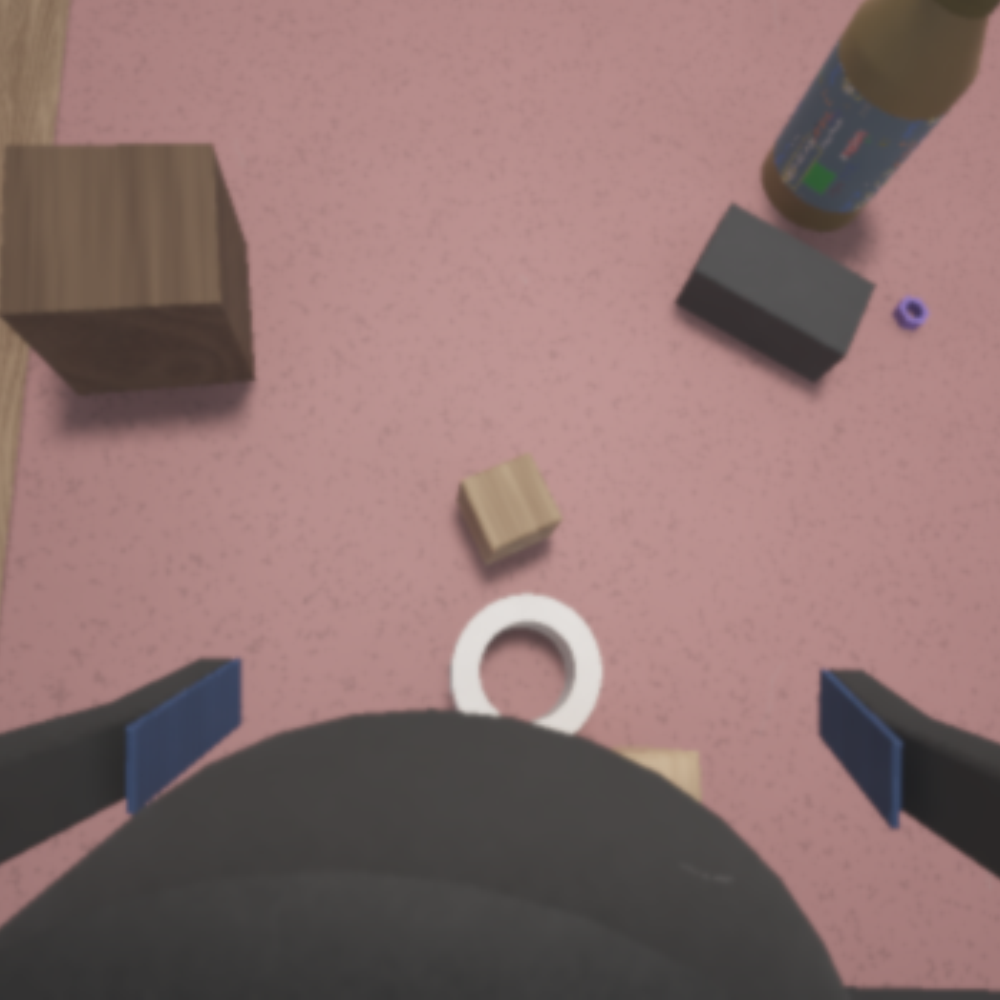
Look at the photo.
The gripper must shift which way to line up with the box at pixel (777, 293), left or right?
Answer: Right
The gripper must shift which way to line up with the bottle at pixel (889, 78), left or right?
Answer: Right
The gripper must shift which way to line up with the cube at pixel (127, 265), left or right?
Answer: Left
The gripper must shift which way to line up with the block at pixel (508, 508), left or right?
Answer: Left
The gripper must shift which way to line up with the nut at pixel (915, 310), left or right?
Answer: Right
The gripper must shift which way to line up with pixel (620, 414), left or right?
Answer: Right
